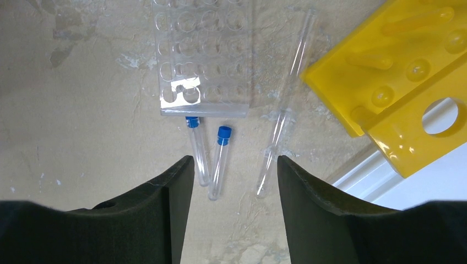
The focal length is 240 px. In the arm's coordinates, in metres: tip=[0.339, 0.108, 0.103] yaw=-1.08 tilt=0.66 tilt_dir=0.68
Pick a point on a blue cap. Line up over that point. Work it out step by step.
Blue cap: at (224, 133)
Where the gripper would land: (249, 128)
Offset right in the image ≈ -0.023 m
Offset up in the image ≈ -0.003 m
Image right, in the arm's axes = (cos(yaw), sin(yaw)) = (cos(-1.08), sin(-1.08)) = (0.471, -0.882)
Image up, in the arm's axes = (-sin(yaw), cos(yaw)) = (0.882, 0.471)
Move = offset right × image right + offset up × image up = -0.023 × (0.471, -0.882) + (-0.003) × (0.882, 0.471) = (-0.013, 0.019) m
New position = tip + move = (0.339, 0.108) + (-0.013, 0.019) = (0.326, 0.127) m
Distance to move = √((-0.013)² + 0.019²) = 0.023 m
Lined up to begin with (within 0.02 m)? 0.023 ≥ 0.02, so no
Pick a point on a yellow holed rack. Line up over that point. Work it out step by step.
Yellow holed rack: at (393, 70)
Where the gripper would land: (249, 128)
Offset right in the image ≈ 0.118 m
Offset up in the image ≈ 0.056 m
Image right, in the arm's axes = (cos(yaw), sin(yaw)) = (cos(-1.08), sin(-1.08)) = (0.471, -0.882)
Image up, in the arm's axes = (-sin(yaw), cos(yaw)) = (0.882, 0.471)
Move = offset right × image right + offset up × image up = 0.118 × (0.471, -0.882) + 0.056 × (0.882, 0.471) = (0.105, -0.078) m
New position = tip + move = (0.339, 0.108) + (0.105, -0.078) = (0.444, 0.030) m
Distance to move = √(0.105² + (-0.078)²) = 0.131 m
Lined up to begin with (within 0.02 m)? 0.131 ≥ 0.02, so no
